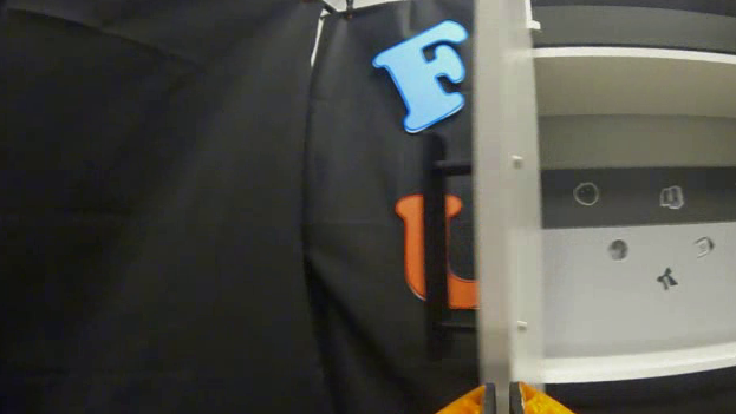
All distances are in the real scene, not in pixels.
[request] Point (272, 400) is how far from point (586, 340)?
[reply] About 0.741 m.
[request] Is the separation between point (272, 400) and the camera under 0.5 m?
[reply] no
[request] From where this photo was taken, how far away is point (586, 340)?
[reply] I'd say 0.417 m.
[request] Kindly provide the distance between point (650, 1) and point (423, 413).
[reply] It comes to 0.991 m.
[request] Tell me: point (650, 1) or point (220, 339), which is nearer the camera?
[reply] Point (650, 1) is nearer.
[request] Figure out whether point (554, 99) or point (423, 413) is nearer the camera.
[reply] That's point (554, 99).
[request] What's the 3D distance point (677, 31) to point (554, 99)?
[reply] roughly 0.218 m
